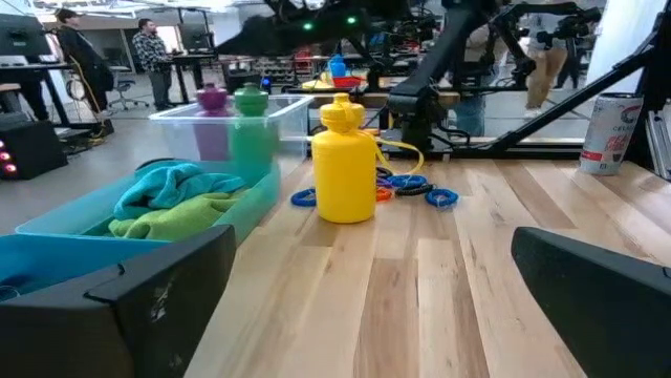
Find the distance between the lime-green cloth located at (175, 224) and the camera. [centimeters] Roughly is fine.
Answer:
approximately 40 centimeters
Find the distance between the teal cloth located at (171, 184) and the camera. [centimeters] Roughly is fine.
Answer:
approximately 45 centimeters
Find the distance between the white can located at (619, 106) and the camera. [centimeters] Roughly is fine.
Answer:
approximately 60 centimeters
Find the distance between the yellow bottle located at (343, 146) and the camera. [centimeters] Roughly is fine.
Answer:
approximately 45 centimeters
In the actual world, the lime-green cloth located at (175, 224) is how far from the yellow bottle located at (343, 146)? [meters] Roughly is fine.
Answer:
approximately 0.23 meters
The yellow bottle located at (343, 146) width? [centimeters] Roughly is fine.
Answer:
approximately 9 centimeters
